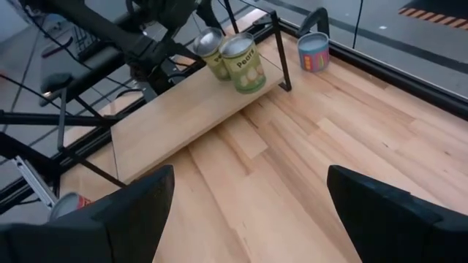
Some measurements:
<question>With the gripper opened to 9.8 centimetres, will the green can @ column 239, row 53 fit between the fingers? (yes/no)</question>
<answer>yes</answer>
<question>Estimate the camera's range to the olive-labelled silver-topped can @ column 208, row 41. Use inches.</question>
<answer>18.7 inches</answer>
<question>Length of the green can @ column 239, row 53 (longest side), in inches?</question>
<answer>4.4 inches</answer>
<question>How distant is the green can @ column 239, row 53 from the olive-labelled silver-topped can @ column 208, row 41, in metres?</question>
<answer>0.092 metres</answer>
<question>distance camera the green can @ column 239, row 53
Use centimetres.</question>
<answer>42.0 centimetres</answer>
